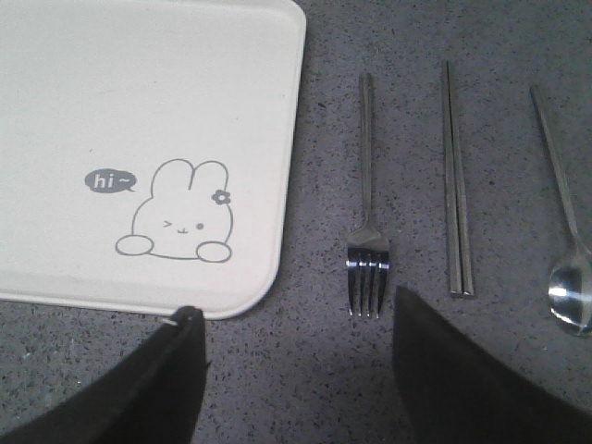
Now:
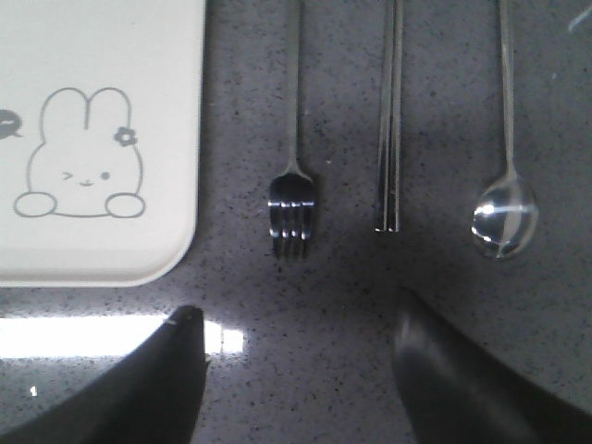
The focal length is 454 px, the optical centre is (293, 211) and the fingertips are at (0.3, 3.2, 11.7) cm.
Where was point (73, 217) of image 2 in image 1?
[166, 258]
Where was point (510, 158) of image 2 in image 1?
[575, 235]
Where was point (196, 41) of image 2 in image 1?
[286, 131]
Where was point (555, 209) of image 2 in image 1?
out of view
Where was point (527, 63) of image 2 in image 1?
[574, 164]
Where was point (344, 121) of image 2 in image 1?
[412, 199]
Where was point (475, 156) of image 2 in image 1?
[540, 236]
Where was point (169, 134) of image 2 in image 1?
[258, 198]
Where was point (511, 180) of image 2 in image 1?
[580, 256]
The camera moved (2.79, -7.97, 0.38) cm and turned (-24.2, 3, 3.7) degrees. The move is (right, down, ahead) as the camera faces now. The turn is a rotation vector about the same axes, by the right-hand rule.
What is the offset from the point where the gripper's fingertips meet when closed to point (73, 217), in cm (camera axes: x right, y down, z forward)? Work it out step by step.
In image 1: (166, 258)
Lens distortion: small
Corrected for the turn = (166, 258) rotated by (24.2, -3, -3.7) degrees = (130, 70)
Disparity in y = 70 - 217 = -147 px
Pixels from centre = 70 - 211 = -141 px
Depth = (focal length × move down - pixels from centre × move ahead) / disparity = (454 × (-7.97) - (-141) × 0.38) / (-147) = (-3618.38 - (-53.58)) / (-147) = -3564.8 / (-147) = 24.3 cm
Right of the camera ≈ -11.6 cm
Down from the camera ≈ 0.3 cm
Offset = (right, down, depth) - fingertips = (-11.6, 0.3, 24.3) - (0.3, 3.2, 11.7) = (-11.9, -2.9, 12.6) cm
Between the fingers? no
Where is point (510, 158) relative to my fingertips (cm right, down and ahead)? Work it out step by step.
In image 1: (575, 235)
Lens distortion: small
Corrected for the turn = (575, 235) rotated by (24.2, -3, -3.7) degrees = (558, 18)
Disparity in y = 18 - 158 = -140 px
Pixels from centre = 18 - 211 = -193 px
Depth = (focal length × move down - pixels from centre × move ahead) / disparity = (454 × (-7.97) - (-193) × 0.38) / (-140) = (-3618.38 - (-73.34)) / (-140) = -3545.04 / (-140) = 25.3 cm
Right of the camera ≈ 12.0 cm
Down from the camera ≈ -2.9 cm
Offset = (right, down, depth) - fingertips = (12.0, -2.9, 25.3) - (0.3, 3.2, 11.7) = (11.7, -6.1, 13.6) cm
Between the fingers? no
